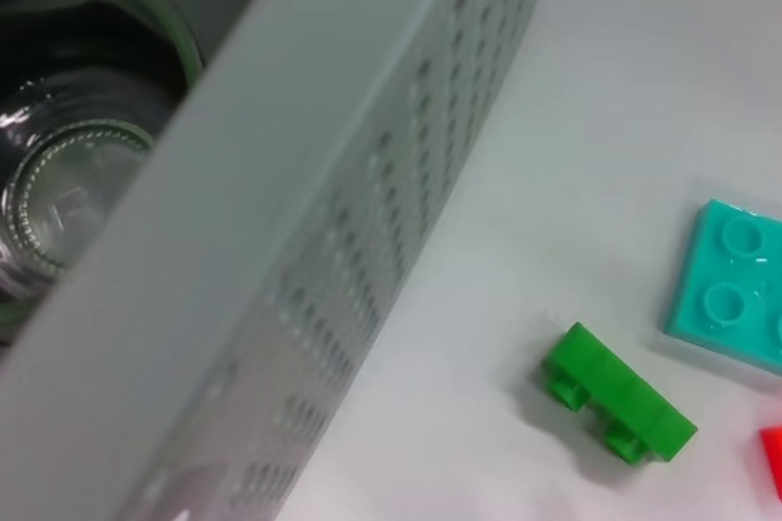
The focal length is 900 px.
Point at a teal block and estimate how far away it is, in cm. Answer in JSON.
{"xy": [761, 279], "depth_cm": 19.9}
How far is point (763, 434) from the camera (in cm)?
19.7
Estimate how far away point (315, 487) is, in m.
0.198
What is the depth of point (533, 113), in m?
0.223
